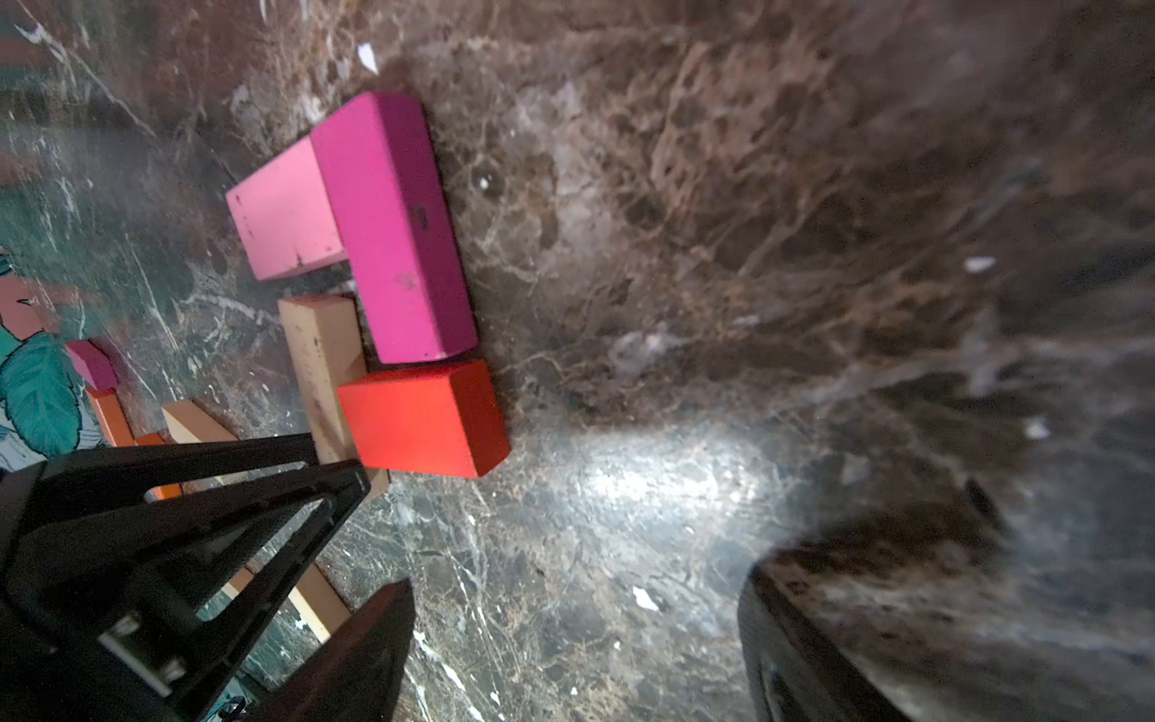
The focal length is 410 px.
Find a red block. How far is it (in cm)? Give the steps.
Location: (427, 425)
Endpoints: (417, 368), (430, 473)
Size in the image = sqrt((430 - 417)**2 + (473 - 368)**2) = 106 px
Real size ~ 3.1 cm
Distance from the camera = focal length * real size / size in the image = 410 * 3.1 / 106 = 12.0 cm
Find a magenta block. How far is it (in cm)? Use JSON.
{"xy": [370, 141], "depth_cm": 9.6}
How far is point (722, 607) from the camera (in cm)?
10.3
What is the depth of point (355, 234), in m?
0.110
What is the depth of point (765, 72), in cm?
6.6
